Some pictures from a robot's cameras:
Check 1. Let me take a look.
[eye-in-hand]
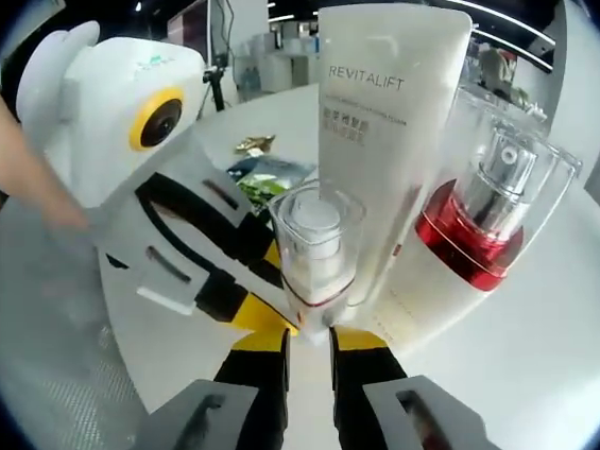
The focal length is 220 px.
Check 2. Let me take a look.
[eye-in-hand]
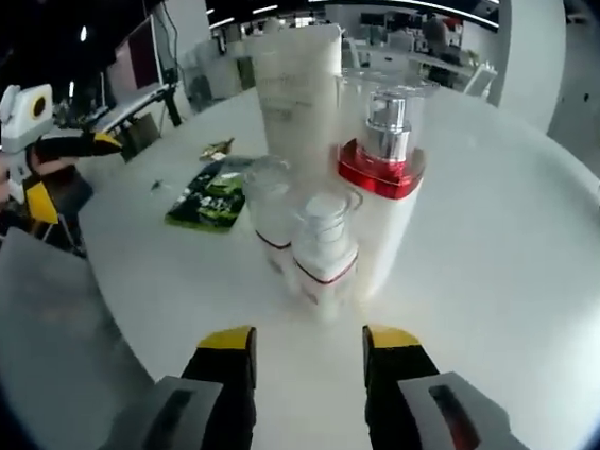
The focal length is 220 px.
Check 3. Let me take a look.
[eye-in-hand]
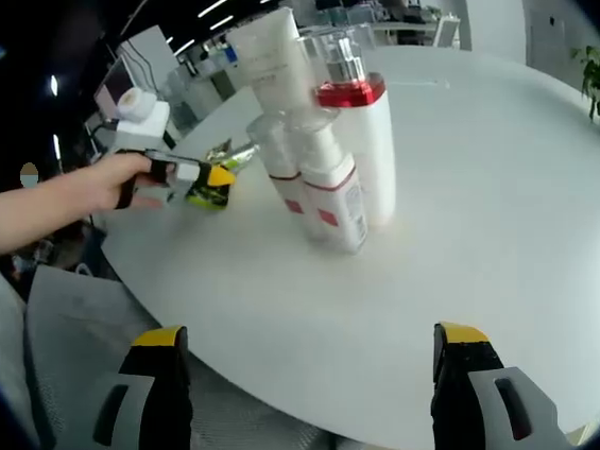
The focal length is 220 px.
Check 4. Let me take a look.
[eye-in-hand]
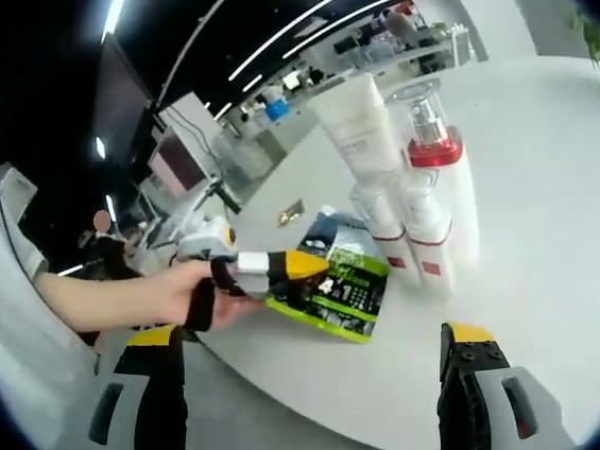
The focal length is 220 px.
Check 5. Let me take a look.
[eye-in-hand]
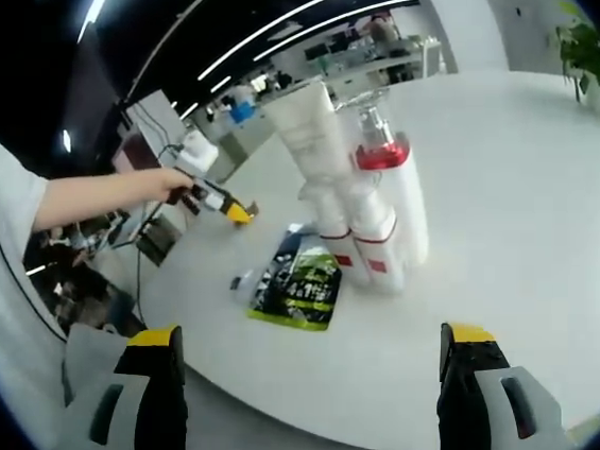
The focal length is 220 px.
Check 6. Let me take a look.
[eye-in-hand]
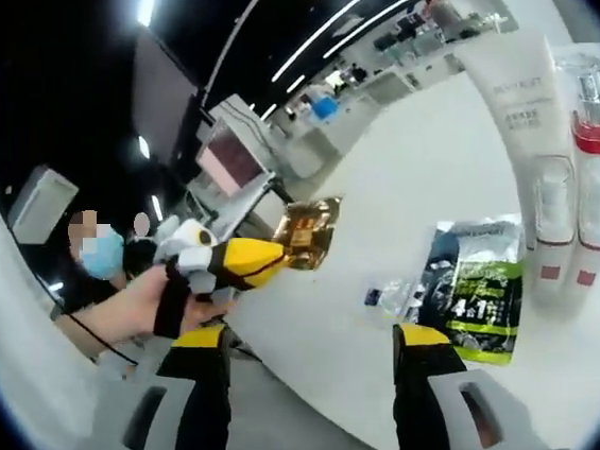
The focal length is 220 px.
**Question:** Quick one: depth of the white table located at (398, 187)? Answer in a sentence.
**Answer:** The camera is separated from the white table located at (398, 187) by 0.390 m.

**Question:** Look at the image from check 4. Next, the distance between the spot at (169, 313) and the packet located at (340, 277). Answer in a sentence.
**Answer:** The actual distance between the spot at (169, 313) and the packet located at (340, 277) is close to 0.200 m.

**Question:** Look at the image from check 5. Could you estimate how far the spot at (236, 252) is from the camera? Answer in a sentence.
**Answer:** The distance from the camera to the spot at (236, 252) comes out to 0.399 m.

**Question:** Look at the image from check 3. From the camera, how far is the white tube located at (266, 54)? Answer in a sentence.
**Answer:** The white tube located at (266, 54) sits 0.115 m from the camera.

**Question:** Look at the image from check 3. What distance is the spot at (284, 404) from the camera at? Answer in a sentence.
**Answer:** Seen from the camera, the spot at (284, 404) lies at a depth of 0.130 m.

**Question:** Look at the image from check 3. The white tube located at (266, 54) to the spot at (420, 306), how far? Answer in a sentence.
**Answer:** The white tube located at (266, 54) and the spot at (420, 306) are 0.208 m apart.

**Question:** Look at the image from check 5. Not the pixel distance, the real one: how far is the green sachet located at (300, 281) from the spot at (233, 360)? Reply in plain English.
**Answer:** Straight-line distance, the green sachet located at (300, 281) to the spot at (233, 360): 0.129 m.

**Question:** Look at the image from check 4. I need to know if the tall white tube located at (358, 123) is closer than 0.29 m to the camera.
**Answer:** Yes

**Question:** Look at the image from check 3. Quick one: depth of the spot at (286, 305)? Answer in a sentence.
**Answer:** From the look of it, the spot at (286, 305) is 0.184 m from the camera.

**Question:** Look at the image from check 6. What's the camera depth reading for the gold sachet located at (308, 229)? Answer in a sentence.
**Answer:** The camera is separated from the gold sachet located at (308, 229) by 0.168 m.

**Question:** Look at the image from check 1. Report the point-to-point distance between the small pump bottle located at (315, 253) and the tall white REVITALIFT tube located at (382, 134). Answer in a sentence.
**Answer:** The distance from the small pump bottle located at (315, 253) to the tall white REVITALIFT tube located at (382, 134) is 0.044 m.

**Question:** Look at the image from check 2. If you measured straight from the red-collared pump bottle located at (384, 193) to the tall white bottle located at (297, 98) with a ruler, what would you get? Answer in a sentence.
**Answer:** From the red-collared pump bottle located at (384, 193) to the tall white bottle located at (297, 98) it is 0.060 m.

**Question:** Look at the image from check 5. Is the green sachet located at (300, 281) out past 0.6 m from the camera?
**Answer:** No

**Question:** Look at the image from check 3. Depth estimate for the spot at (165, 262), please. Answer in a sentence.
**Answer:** From where the picture was taken, the spot at (165, 262) is about 0.277 m away.

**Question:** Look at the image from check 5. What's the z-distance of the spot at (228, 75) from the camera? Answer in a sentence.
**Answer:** The camera depth at the spot at (228, 75) is 3.856 m.

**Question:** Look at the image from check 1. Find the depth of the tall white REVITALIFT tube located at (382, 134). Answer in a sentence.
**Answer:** Along the camera's viewing axis, the tall white REVITALIFT tube located at (382, 134) is 0.063 m out.

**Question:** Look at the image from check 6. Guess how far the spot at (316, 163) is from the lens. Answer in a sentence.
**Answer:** In camera coordinates, the spot at (316, 163) has a depth of 3.657 m.

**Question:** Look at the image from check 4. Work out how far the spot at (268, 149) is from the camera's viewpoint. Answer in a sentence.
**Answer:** The z-distance from the camera to the spot at (268, 149) is 3.581 m.

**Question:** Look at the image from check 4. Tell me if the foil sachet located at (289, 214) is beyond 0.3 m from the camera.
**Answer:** Yes

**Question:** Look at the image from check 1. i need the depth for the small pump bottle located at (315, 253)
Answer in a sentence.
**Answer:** From where the picture was taken, the small pump bottle located at (315, 253) is about 0.073 m away.

